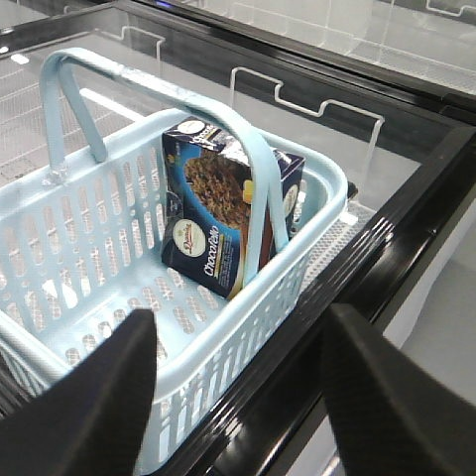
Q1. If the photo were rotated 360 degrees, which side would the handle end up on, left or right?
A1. left

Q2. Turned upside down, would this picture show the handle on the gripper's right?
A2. yes

